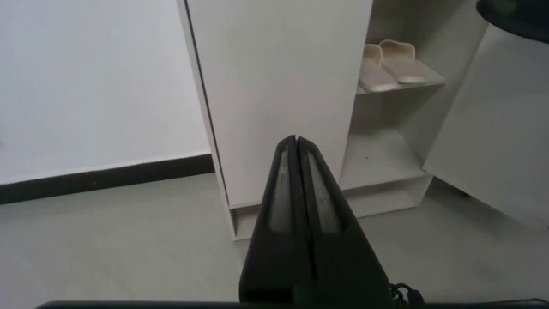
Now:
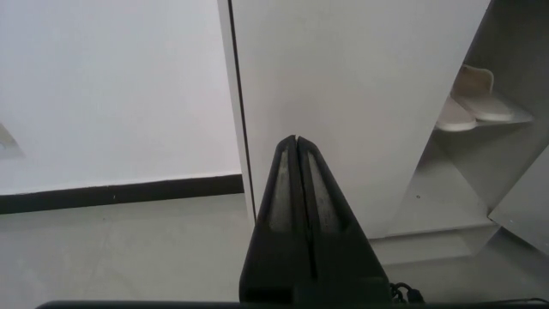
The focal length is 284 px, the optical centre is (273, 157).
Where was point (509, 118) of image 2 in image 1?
[424, 79]
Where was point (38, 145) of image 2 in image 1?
[15, 135]
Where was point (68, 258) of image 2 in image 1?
[52, 240]
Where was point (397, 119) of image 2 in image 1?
[325, 77]
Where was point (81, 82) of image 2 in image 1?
[56, 71]
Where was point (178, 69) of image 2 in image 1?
[147, 55]
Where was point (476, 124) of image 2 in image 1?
[398, 85]
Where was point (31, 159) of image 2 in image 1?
[9, 149]
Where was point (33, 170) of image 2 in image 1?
[11, 160]
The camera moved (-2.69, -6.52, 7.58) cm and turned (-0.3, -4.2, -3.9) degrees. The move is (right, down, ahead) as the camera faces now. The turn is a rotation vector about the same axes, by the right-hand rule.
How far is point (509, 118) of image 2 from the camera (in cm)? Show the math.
In image 1: (424, 79)
Lens distortion: small
With the camera's turn undone = (424, 79) rotated by (0.3, 4.2, 3.9) degrees = (457, 86)
Shift in x = 457 - 509 = -52 px
Pixels from centre = 457 - 273 = 184 px
Depth = (focal length × move right - pixels from centre × move ahead) / shift = (284 × (-2.69) - 184 × 7.58) / (-52) = (-763.96 - 1394.72) / (-52) = -2158.68 / (-52) = 41.5 cm
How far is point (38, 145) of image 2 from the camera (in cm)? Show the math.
In image 1: (15, 135)
Lens distortion: small
With the camera's turn undone = (15, 135) rotated by (0.3, 4.2, 3.9) degrees = (53, 119)
Shift in y = 119 - 145 = -26 px
Pixels from centre = 119 - 157 = -38 px
Depth = (focal length × move down - pixels from centre × move ahead) / shift = (284 × (-6.52) - (-38) × 7.58) / (-26) = (-1851.68 - (-288.04)) / (-26) = -1563.64 / (-26) = 60.1 cm
